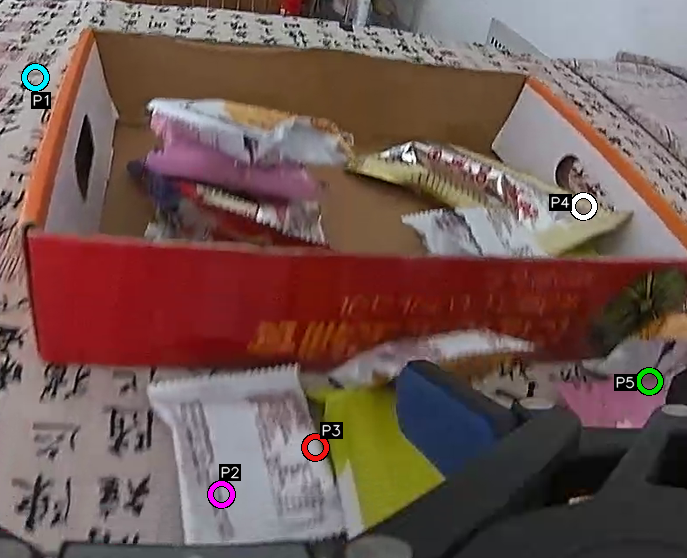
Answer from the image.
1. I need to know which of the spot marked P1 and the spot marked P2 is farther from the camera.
the spot marked P1
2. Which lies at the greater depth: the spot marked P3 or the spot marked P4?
the spot marked P4
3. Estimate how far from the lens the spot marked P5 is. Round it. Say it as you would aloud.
twenty-nine centimetres
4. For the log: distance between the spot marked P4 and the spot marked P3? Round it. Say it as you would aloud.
twenty-two centimetres
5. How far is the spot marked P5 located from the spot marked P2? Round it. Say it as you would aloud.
twenty-one centimetres
